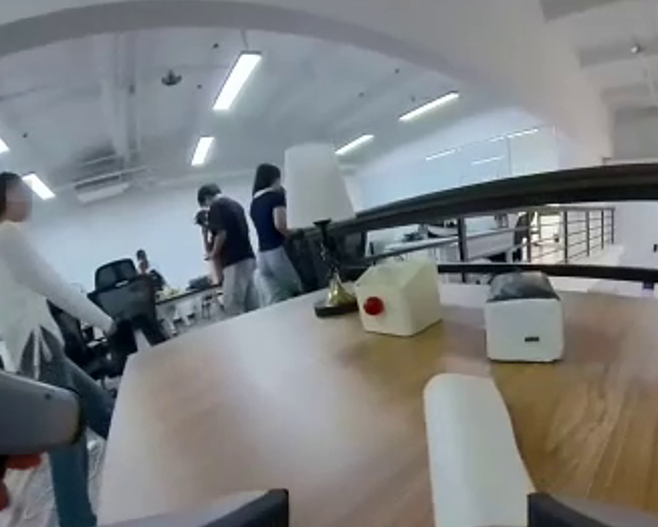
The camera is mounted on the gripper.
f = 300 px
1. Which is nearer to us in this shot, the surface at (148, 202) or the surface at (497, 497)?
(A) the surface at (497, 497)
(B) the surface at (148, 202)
A
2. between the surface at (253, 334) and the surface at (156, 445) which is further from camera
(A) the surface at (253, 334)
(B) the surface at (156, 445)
A
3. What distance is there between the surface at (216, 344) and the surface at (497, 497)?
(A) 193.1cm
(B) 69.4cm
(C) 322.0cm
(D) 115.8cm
B
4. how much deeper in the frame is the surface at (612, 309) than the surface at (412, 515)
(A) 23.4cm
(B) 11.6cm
A
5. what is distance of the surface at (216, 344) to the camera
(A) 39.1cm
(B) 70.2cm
B
